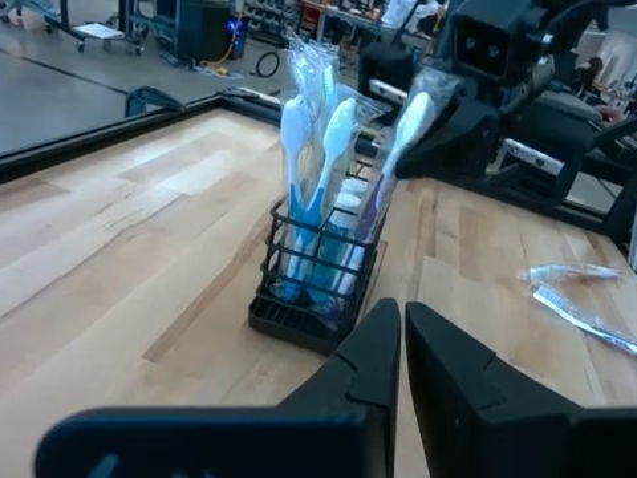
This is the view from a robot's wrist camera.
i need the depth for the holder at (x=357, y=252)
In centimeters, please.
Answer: approx. 29.2 cm
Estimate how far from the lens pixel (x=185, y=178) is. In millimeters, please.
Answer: approx. 503 mm
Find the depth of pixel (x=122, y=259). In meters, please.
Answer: approx. 0.363 m
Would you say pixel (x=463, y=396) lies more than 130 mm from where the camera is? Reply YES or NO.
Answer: NO
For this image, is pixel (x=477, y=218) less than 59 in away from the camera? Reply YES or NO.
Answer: YES
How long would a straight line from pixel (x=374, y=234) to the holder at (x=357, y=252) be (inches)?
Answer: approx. 0.7 in
